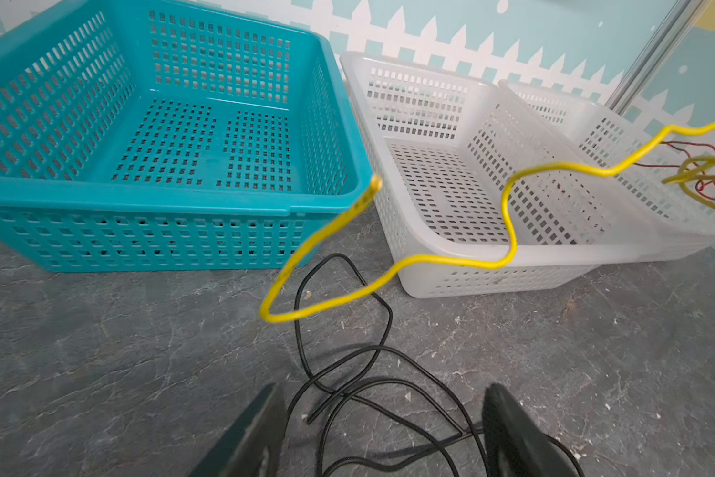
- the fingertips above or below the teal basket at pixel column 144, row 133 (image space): below
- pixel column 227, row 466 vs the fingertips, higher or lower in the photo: lower
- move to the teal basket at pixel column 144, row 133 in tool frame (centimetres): 27 to the left / 1 up / 31 forward
